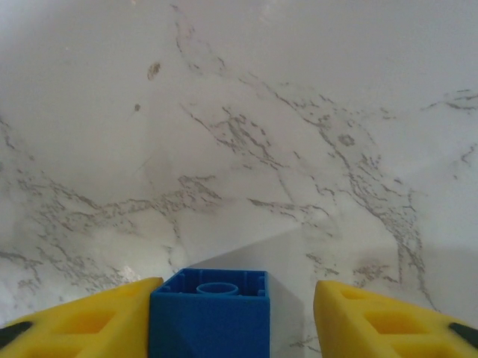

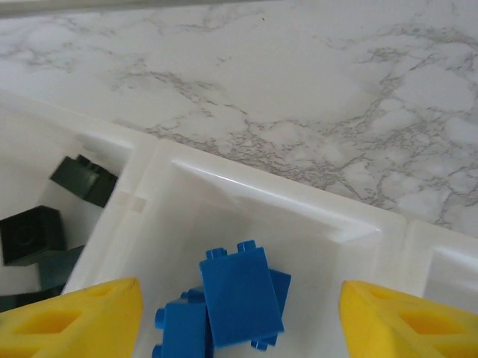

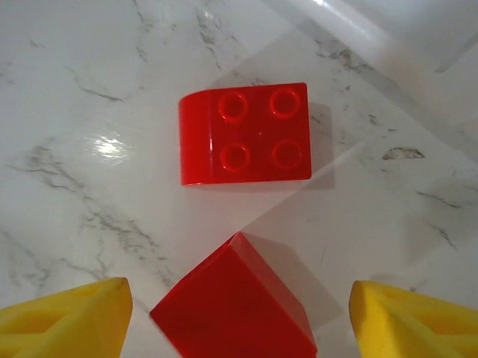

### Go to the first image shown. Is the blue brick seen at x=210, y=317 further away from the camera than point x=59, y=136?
no

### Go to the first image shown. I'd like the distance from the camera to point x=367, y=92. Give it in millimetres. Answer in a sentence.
Point x=367, y=92 sits about 107 millimetres away.

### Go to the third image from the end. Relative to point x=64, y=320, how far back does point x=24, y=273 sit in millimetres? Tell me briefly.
48 millimetres farther.

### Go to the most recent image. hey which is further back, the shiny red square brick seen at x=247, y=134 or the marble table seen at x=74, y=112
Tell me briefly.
Probably the marble table.

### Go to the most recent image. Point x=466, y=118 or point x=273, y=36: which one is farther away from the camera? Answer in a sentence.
It would be point x=273, y=36.

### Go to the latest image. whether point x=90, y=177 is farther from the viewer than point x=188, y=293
yes

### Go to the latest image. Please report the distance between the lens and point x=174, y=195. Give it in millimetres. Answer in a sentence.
It's about 117 millimetres away.

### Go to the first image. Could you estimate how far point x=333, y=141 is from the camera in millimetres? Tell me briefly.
Estimated at 107 millimetres.

